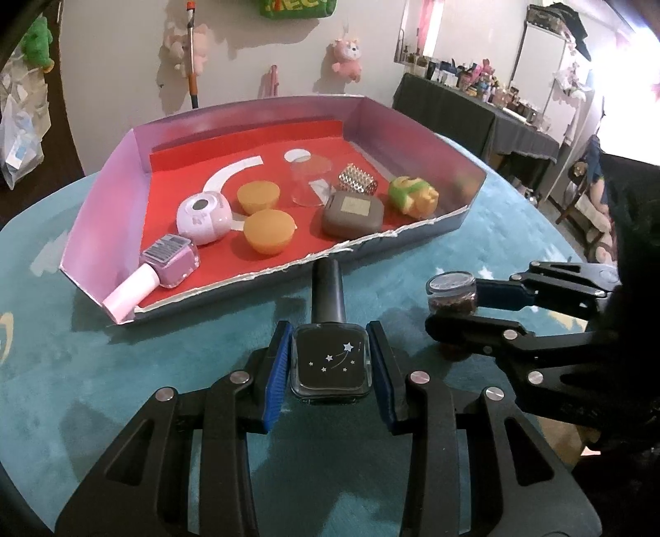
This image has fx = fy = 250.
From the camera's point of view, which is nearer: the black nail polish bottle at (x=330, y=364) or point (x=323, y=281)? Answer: the black nail polish bottle at (x=330, y=364)
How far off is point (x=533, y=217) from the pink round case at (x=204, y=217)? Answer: approx. 422 mm
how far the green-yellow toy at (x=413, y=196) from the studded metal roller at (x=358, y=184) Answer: approx. 50 mm
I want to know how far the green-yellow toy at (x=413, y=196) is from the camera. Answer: approx. 209 mm
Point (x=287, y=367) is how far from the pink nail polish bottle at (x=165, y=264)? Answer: approx. 100 mm
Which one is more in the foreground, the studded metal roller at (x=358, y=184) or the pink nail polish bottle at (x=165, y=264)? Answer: the pink nail polish bottle
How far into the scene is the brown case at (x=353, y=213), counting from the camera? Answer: approx. 196 mm
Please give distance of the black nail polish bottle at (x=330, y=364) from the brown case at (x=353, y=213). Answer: approx. 127 mm
